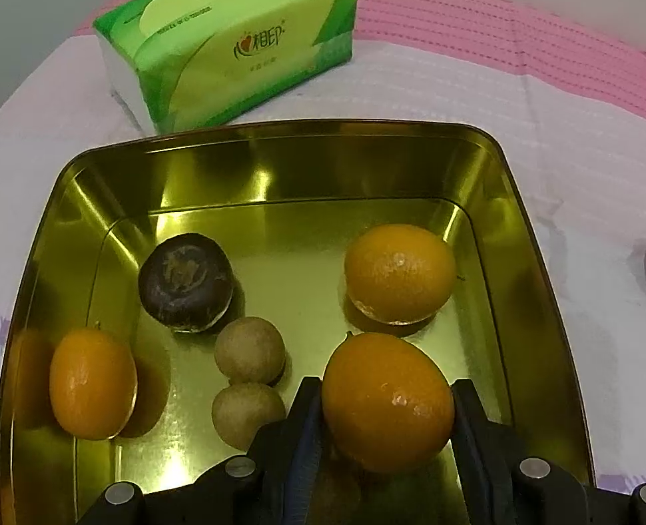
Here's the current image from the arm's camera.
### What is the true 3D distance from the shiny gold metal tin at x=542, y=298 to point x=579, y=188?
approximately 118 mm

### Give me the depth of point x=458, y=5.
approximately 293 mm

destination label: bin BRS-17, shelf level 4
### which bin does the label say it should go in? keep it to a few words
bin BRS-17

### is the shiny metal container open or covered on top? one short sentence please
it's open on top with no lid on it.

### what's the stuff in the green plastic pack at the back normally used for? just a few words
wiping hands or faces

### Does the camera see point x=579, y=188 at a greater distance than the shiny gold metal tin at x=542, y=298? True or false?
true

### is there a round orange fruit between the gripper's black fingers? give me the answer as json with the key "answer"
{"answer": "yes"}

